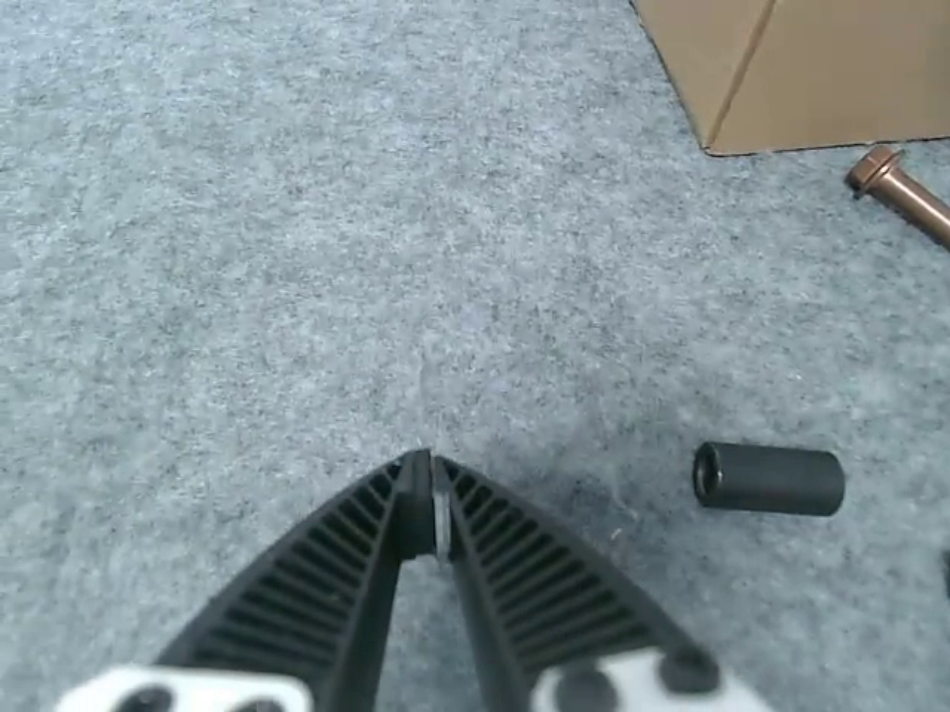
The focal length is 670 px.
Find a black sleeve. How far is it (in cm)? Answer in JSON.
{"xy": [769, 481], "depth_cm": 17.6}
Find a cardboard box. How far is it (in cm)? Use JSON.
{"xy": [787, 66], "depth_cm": 22.6}
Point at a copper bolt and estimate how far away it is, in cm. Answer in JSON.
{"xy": [898, 190], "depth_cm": 23.9}
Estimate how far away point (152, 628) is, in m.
0.166
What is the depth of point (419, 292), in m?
0.220
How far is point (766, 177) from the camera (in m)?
0.254
